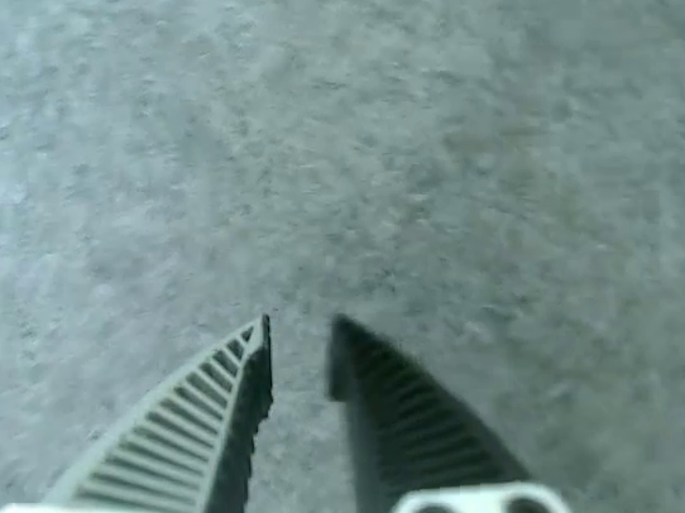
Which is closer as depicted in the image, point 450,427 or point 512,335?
point 450,427

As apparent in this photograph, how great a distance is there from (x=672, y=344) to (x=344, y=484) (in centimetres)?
14.8

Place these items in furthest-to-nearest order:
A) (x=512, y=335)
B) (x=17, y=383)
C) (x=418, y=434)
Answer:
(x=512, y=335)
(x=17, y=383)
(x=418, y=434)

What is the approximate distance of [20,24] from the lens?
207 millimetres

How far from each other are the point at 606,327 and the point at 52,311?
8.60 inches

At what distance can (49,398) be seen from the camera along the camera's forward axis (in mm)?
208

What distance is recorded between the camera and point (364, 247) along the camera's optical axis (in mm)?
226

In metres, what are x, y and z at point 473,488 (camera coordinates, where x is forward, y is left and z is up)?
(0.080, -0.018, -0.032)

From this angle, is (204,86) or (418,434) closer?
(418,434)

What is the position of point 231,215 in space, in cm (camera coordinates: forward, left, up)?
(21.8, 4.3, 1.6)

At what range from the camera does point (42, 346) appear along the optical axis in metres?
0.208

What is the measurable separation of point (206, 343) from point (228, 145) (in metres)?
0.076

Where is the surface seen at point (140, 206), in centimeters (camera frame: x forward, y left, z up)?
(21.4, 7.7, 1.9)

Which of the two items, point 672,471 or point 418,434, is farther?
point 672,471

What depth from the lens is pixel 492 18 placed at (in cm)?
23.5

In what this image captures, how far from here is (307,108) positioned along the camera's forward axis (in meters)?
0.223

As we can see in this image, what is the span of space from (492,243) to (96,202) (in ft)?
0.511

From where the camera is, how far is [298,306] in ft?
0.729

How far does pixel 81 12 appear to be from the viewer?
210 millimetres

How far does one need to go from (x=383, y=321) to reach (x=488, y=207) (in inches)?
2.48

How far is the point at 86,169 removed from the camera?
0.692 ft

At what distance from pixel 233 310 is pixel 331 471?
0.240 feet

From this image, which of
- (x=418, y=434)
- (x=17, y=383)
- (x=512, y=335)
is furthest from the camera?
(x=512, y=335)
